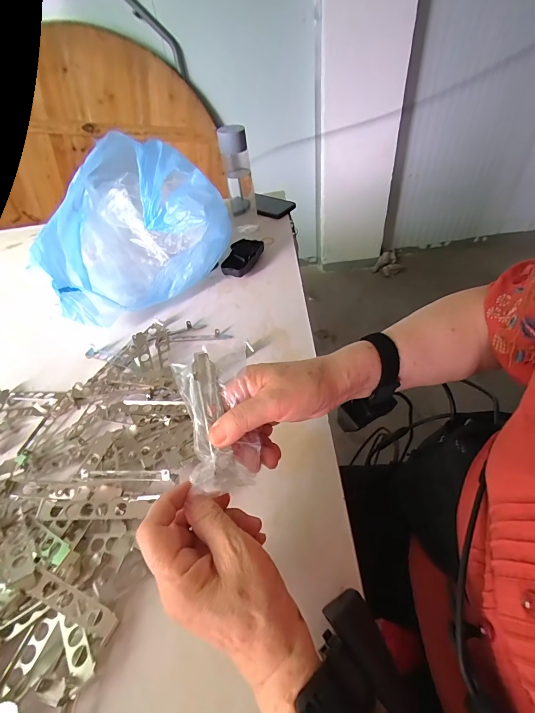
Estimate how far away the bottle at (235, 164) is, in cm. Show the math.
Edges: (229, 124), (243, 214)
Physical span ≈ 19.5 cm
Apparent span = √((243 − 229)² + (214 − 124)²) = 91 px
Focal length ≈ 330 px
Depth = focal length × physical span / apparent span = 330 × 19.5 / 91 = 70.7 cm
